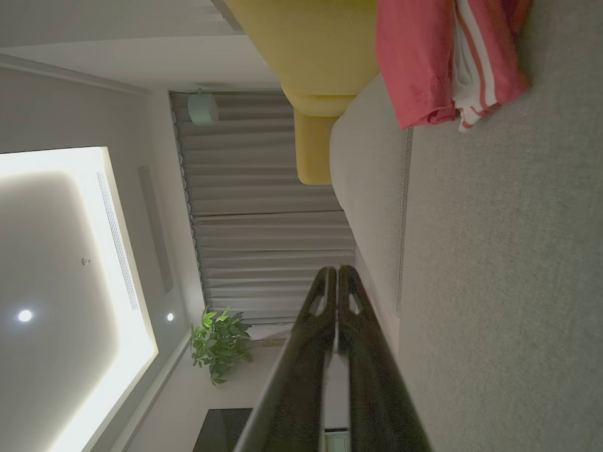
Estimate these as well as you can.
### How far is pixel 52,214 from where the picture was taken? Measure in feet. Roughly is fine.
7

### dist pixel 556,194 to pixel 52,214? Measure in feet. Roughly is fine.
9

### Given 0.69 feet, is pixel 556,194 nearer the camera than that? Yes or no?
yes

